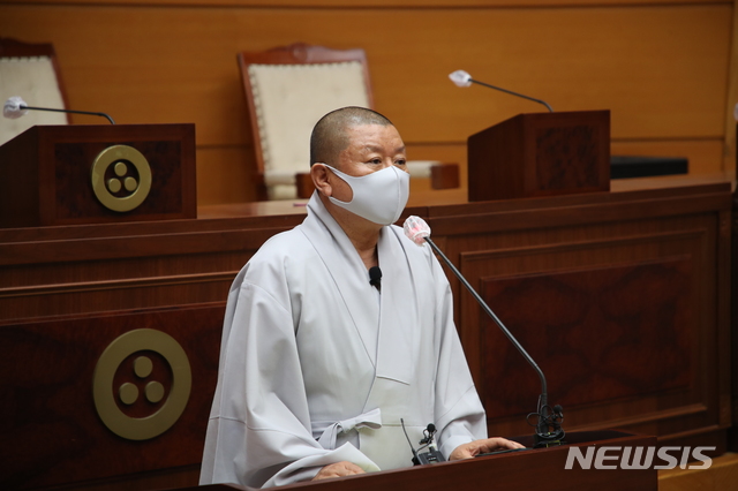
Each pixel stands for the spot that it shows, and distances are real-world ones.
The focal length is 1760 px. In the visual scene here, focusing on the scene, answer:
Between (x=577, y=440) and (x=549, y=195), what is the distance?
271cm

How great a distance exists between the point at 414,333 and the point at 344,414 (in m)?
0.29

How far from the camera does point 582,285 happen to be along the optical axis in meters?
5.89

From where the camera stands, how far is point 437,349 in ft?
12.9

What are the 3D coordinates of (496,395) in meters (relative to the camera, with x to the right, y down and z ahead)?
(0.41, 0.48, 5.66)

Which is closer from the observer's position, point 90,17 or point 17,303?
point 17,303

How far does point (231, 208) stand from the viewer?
614 centimetres

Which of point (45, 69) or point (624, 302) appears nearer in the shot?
point (624, 302)

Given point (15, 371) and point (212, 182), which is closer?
point (15, 371)

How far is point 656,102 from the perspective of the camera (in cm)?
1067

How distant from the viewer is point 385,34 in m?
9.69

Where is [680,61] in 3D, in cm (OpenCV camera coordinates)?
(190, -112, 1070)

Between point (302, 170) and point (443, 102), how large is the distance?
68.2 inches

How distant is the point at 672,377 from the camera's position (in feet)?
20.4

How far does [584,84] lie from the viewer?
10375mm

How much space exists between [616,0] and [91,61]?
3.41 metres

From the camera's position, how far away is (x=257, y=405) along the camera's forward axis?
11.1 feet

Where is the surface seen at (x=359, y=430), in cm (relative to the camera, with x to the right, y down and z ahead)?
(-2, 37, 354)

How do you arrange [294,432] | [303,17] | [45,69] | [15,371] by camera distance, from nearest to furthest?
[294,432] < [15,371] < [45,69] < [303,17]

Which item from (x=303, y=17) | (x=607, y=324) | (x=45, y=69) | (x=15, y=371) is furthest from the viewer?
(x=303, y=17)

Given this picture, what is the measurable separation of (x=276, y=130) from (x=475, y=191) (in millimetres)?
2427

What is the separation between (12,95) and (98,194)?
3071 millimetres

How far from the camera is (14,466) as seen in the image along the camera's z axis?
4480 millimetres
